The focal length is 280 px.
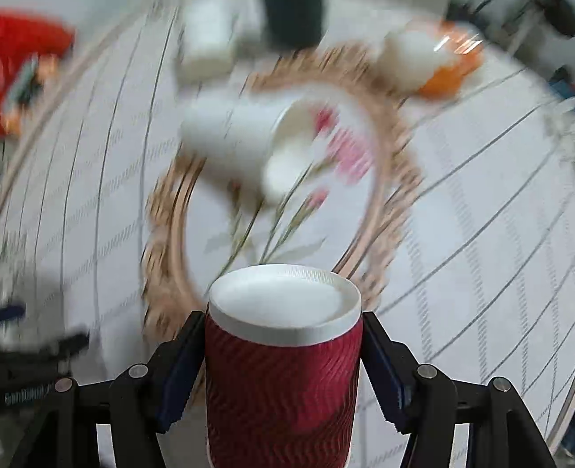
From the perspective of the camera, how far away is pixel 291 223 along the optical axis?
199 mm

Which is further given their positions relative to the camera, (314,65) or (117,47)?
(117,47)

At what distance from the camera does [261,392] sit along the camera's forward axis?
7.9cm

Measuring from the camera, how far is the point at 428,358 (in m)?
0.167

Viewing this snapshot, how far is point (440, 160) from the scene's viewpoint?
0.681 ft

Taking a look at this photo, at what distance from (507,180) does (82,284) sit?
412 millimetres

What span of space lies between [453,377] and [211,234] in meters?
0.218

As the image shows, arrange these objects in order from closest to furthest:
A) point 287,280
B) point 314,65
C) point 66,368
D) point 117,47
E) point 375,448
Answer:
point 287,280
point 375,448
point 66,368
point 314,65
point 117,47

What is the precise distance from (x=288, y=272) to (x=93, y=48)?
20.39 inches

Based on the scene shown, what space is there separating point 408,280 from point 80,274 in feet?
0.905

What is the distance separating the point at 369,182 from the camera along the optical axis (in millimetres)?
205

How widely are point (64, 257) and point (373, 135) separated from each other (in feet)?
1.012

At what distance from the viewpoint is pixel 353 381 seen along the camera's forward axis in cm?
9.2

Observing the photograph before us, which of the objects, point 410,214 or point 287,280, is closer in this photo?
point 287,280

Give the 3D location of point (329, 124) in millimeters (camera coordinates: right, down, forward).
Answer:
(36, -94, 221)

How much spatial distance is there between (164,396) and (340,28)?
373 millimetres

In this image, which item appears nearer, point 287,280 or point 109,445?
point 287,280

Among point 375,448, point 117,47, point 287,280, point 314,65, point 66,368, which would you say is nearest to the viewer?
point 287,280

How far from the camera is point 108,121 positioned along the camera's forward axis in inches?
9.53

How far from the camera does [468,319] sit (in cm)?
17.2

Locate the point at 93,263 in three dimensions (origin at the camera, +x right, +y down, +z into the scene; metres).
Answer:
(-0.172, 0.024, 0.198)

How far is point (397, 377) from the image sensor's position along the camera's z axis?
0.239ft

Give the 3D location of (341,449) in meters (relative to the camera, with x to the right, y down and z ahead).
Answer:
(0.023, 0.089, 0.087)
